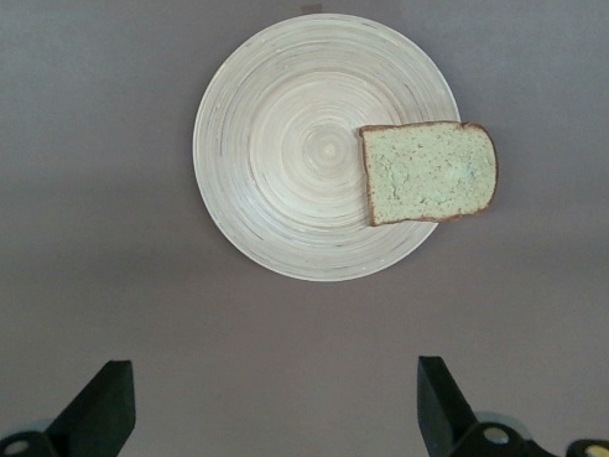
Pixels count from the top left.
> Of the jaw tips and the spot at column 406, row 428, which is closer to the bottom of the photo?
the spot at column 406, row 428
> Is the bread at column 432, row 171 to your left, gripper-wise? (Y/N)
N
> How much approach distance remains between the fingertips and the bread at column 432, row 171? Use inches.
14.4
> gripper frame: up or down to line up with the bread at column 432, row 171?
up
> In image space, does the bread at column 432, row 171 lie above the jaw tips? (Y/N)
Y
